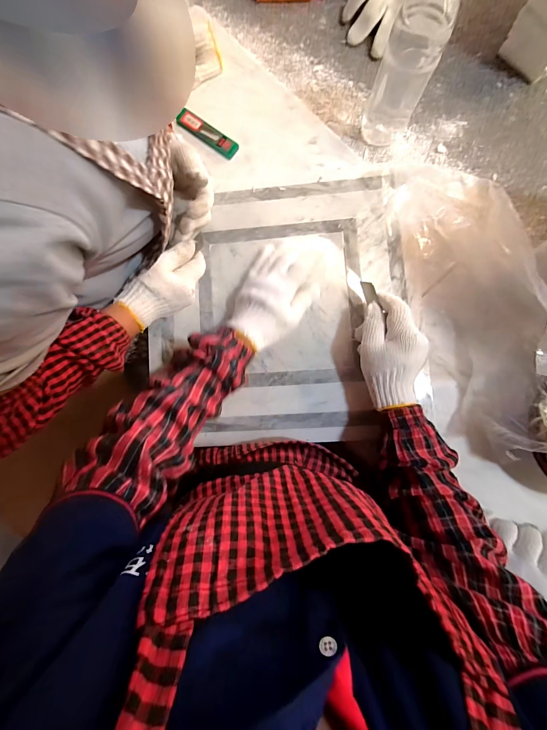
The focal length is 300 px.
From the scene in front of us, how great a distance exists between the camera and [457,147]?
1.557 ft

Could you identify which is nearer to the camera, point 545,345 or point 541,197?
point 545,345

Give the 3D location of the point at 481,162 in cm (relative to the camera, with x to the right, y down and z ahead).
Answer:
(31.6, -31.2, 47.4)

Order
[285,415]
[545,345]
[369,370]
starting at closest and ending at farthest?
[545,345], [369,370], [285,415]

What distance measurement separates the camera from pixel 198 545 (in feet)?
0.63

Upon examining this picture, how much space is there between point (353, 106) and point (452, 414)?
1.635 ft

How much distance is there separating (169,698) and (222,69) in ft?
2.31

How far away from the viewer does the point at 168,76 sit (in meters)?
0.27

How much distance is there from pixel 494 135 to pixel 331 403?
48.4 centimetres

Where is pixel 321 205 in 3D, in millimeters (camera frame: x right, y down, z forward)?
(70, -239, 449)

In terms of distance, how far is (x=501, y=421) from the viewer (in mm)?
400

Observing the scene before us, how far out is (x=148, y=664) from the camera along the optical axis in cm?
14.1

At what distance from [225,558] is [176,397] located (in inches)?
6.24

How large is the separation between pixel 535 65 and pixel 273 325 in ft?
1.79

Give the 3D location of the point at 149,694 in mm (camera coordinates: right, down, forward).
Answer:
(-54, 141, 134)

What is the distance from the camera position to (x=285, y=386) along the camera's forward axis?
0.44 m

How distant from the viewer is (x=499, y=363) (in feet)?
1.39

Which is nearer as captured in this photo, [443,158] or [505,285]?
[505,285]

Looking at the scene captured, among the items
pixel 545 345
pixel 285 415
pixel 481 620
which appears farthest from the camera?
pixel 285 415

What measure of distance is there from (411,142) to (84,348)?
55.7 centimetres

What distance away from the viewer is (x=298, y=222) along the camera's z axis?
0.44 metres

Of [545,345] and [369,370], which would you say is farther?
[369,370]

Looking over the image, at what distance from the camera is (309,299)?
415 mm
